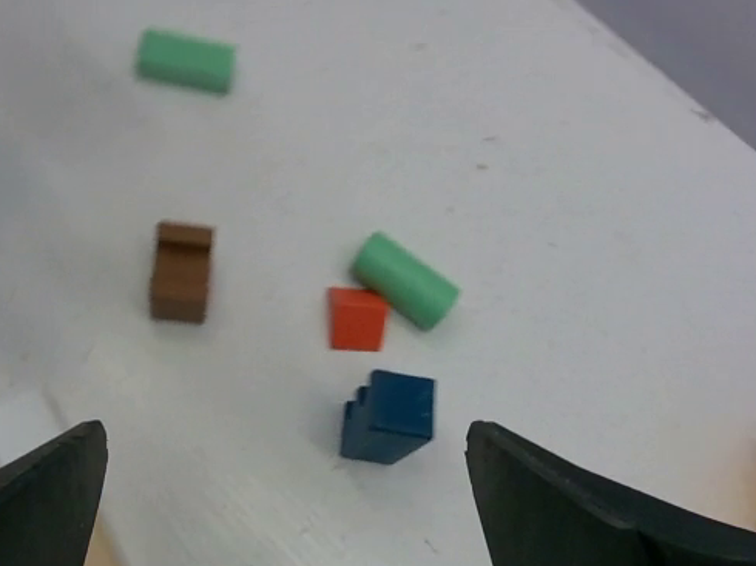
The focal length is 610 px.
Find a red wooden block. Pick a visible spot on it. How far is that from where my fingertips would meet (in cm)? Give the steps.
Where the fingertips would meet: at (292, 422), depth: about 14.9 cm
Red wooden block: at (358, 312), depth: about 32.7 cm
Forward = object depth - fingertip depth = 32.7 - 14.9 = 17.8 cm
Right of the fingertips: about 3.4 cm
Down from the fingertips: about -3.8 cm
Straight-line distance = sqrt(forward^2 + right^2 + down^2) = sqrt(17.8^2 + 3.4^2 + (-3.8)^2) = 18.5 cm
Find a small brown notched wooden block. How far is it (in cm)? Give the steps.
Position in the image: (181, 278)
Edge pixels: (176, 319), (186, 224)
Size in pixels = sqrt((186 - 176)^2 + (319 - 224)^2) = 96 px
True size: about 4.8 cm
Depth = focal length * true size / size in pixels = 610 * 4.8 / 96 = 30.5 cm
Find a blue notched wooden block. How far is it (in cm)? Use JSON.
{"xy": [389, 412], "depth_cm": 26.6}
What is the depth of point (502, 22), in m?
0.454
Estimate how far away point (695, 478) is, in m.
0.347
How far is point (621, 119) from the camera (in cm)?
44.2
